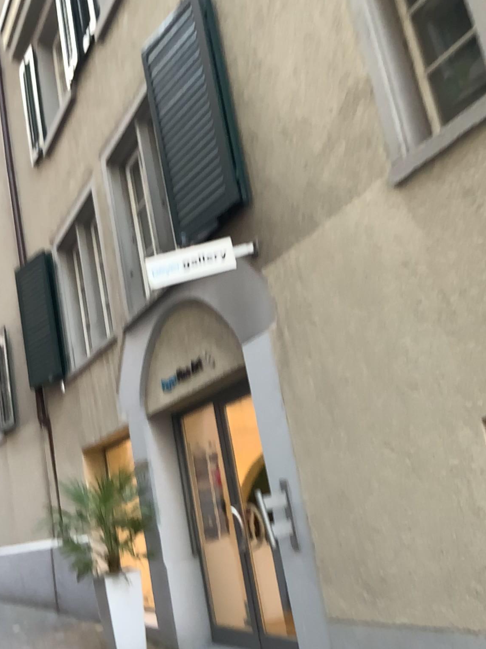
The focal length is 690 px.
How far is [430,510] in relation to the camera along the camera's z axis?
3056 millimetres

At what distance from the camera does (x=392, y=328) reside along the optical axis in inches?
127

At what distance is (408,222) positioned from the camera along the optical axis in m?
3.11

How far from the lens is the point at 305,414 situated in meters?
3.86

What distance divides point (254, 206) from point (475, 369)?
6.32ft

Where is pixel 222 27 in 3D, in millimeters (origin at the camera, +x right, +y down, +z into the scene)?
(-133, -1948, 4512)

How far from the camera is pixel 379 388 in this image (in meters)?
3.32

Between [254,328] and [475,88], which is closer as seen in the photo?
[475,88]

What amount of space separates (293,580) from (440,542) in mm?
1301

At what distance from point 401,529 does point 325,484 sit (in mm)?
588

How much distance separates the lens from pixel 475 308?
2.79m

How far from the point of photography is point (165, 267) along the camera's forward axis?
4.48 m

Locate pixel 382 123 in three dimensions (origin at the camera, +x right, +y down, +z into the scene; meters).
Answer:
(0.66, -0.94, 3.22)

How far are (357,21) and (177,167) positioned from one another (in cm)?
182

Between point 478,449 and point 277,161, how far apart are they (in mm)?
2062

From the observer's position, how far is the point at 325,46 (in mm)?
3556

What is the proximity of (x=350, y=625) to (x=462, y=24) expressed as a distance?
3.04m

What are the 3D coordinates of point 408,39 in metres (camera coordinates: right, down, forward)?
(0.81, -1.39, 3.35)

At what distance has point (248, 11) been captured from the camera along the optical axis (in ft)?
14.0
